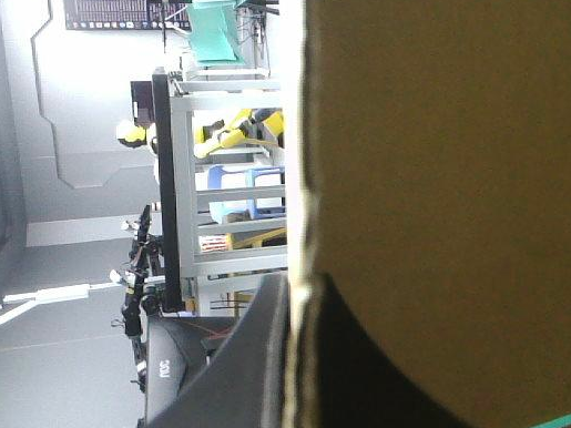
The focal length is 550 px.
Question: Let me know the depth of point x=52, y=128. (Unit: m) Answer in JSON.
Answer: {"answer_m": 4.32}

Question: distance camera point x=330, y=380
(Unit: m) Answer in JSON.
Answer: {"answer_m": 0.08}

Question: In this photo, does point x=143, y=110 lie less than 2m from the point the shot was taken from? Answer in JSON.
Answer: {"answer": false}

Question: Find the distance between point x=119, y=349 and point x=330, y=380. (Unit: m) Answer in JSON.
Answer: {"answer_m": 3.54}

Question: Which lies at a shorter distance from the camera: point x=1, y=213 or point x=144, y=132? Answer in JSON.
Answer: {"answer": "point x=144, y=132"}

